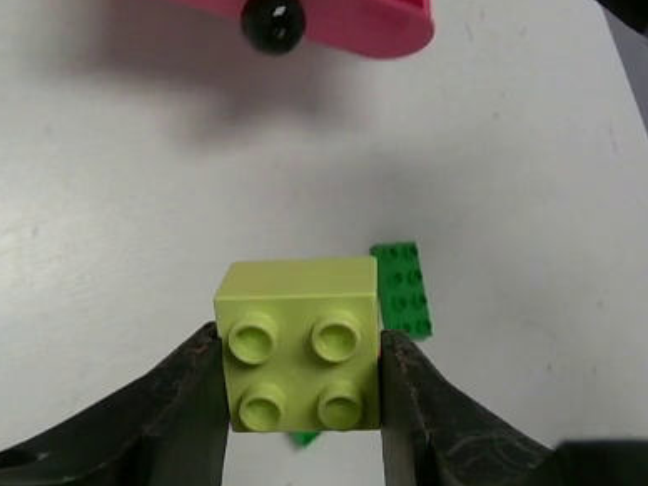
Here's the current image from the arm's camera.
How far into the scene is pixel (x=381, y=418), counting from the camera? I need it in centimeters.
~13.2 cm
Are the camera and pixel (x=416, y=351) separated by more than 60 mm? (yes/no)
Yes
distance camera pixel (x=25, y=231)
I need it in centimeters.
~32.0 cm
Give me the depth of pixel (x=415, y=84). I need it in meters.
~0.474 m
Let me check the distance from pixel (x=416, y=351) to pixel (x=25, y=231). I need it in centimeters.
~25.6 cm
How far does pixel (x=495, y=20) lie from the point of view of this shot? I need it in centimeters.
~53.6 cm
